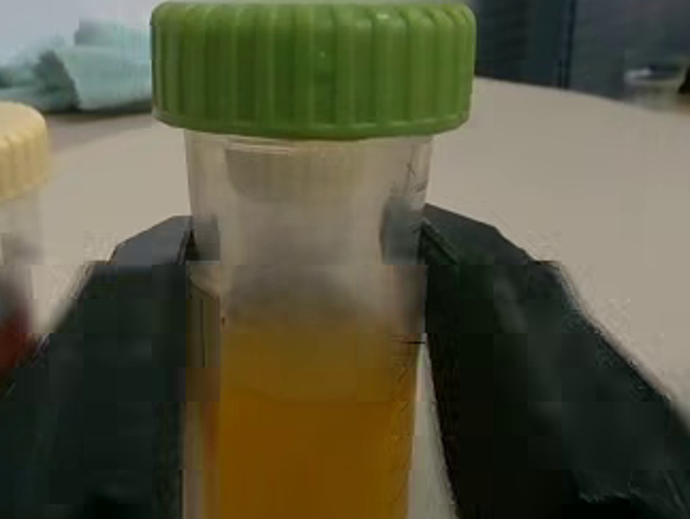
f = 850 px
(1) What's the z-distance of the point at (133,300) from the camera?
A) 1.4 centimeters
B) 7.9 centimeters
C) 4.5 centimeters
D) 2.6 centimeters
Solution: B
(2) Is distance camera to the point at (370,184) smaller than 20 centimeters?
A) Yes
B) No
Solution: A
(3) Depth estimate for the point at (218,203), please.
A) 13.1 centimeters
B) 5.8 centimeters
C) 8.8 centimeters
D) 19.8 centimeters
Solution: C
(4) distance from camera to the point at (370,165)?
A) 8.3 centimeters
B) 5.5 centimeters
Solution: A
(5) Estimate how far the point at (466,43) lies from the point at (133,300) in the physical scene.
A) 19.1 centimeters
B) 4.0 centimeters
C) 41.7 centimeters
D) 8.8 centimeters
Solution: B
